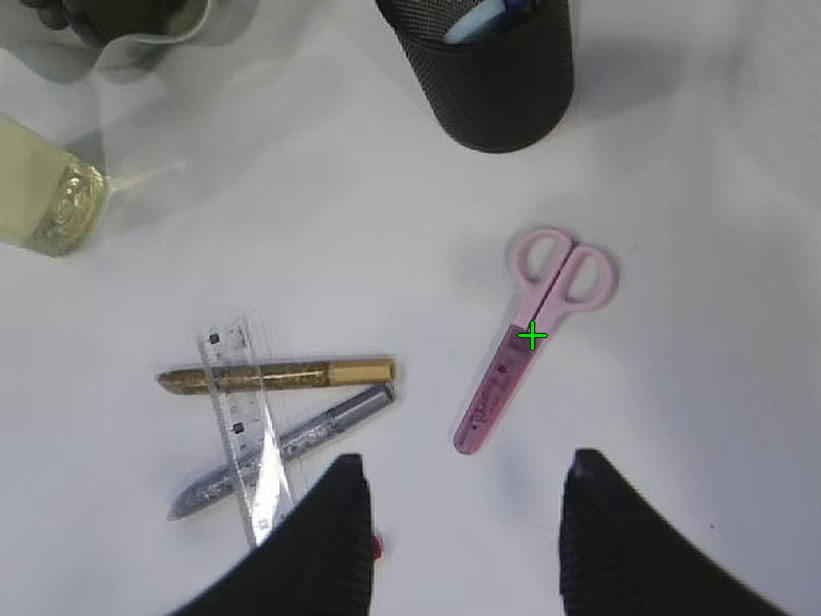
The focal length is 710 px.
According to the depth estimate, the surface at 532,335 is 358 mm from the camera.
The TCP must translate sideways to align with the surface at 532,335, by 39 mm to the right.
